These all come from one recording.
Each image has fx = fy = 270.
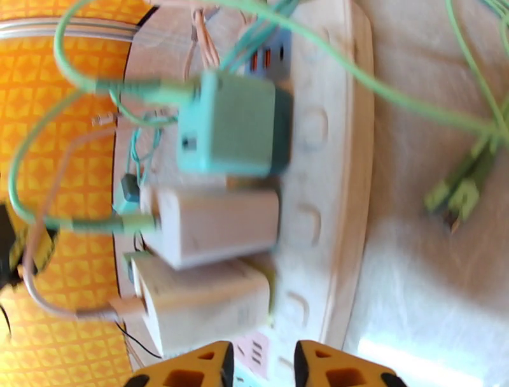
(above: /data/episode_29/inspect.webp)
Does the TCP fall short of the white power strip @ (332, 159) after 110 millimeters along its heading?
Nope
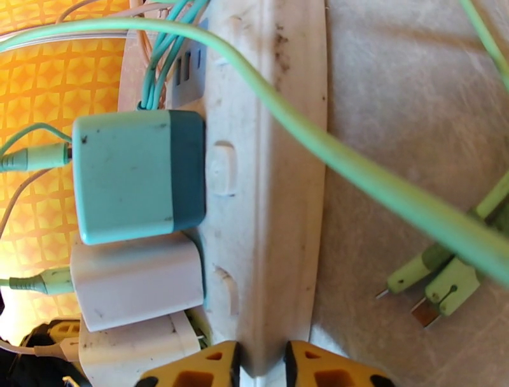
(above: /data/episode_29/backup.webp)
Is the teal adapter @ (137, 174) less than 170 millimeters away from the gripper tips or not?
Yep
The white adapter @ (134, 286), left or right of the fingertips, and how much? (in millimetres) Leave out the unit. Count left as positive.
47
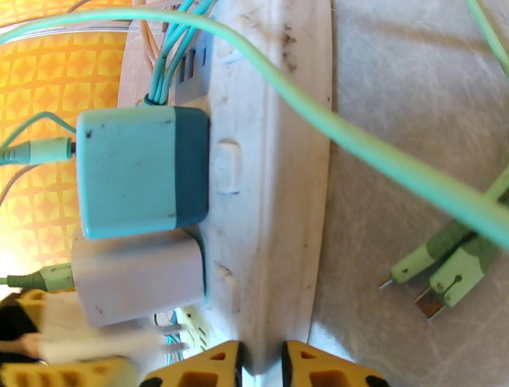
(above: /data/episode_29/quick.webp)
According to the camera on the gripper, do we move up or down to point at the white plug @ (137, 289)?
up
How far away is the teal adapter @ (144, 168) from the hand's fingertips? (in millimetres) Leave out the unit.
73
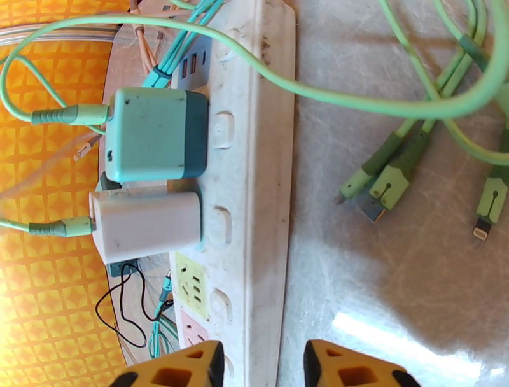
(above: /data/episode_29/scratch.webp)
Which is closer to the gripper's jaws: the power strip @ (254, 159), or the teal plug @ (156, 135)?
power strip
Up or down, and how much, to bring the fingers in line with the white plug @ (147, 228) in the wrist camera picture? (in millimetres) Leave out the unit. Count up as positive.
26
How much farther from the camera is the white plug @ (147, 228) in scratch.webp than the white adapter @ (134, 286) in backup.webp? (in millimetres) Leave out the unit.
27
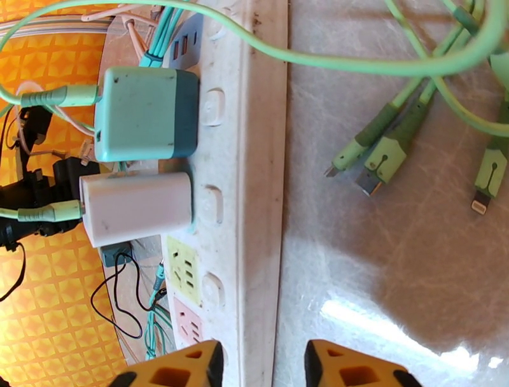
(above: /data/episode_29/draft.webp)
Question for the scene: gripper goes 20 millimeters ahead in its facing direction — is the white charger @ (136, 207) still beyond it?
Yep
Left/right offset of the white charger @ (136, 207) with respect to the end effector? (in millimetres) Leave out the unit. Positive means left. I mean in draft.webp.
56
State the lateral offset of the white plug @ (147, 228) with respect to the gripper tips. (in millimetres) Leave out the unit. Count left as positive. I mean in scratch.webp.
53
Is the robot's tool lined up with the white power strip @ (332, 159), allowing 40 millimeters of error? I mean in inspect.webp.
Nope
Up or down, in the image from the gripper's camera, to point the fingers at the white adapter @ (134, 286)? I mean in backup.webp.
up
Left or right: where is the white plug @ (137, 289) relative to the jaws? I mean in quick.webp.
left
